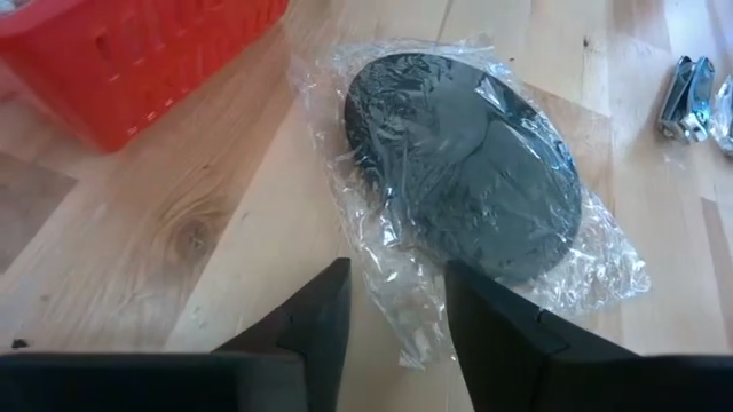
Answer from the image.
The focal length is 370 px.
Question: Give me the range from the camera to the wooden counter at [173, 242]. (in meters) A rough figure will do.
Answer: roughly 0.10 meters

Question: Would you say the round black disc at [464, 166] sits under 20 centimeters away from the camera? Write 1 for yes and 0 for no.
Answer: 1

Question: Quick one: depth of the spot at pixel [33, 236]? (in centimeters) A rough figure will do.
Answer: roughly 9 centimeters

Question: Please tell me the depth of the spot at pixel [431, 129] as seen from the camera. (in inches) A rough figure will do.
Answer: roughly 5 inches

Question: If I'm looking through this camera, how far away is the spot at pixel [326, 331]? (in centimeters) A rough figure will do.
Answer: roughly 7 centimeters

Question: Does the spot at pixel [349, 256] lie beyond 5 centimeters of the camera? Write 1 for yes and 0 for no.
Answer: 1

